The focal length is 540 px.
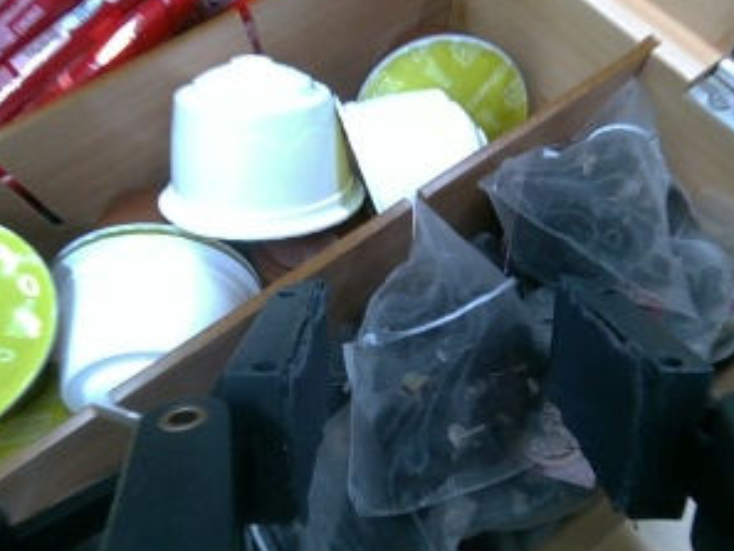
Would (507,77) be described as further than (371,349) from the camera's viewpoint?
Yes

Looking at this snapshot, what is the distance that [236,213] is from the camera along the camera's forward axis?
12.4 cm

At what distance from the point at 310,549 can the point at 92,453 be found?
0.044m

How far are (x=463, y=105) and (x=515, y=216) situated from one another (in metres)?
0.055

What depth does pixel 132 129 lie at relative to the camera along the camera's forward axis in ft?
0.455

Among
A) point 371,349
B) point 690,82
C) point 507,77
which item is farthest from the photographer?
point 507,77

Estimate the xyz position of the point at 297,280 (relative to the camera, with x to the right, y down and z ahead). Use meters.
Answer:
(-0.012, 0.001, 0.095)

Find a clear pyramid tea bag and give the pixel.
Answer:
(446, 384)

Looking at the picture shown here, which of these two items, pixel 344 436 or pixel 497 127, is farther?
pixel 497 127

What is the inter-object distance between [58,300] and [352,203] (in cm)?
7.0

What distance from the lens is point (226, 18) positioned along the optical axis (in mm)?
133

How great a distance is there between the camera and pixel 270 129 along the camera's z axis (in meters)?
0.120

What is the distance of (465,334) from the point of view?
95mm

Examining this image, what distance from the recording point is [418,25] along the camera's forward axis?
16.6 centimetres

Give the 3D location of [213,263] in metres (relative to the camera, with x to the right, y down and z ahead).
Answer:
(-0.037, -0.003, 0.131)

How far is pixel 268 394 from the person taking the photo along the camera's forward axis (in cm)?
6.7

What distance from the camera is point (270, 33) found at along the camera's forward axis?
0.140 meters

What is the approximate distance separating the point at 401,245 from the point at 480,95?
0.060 metres
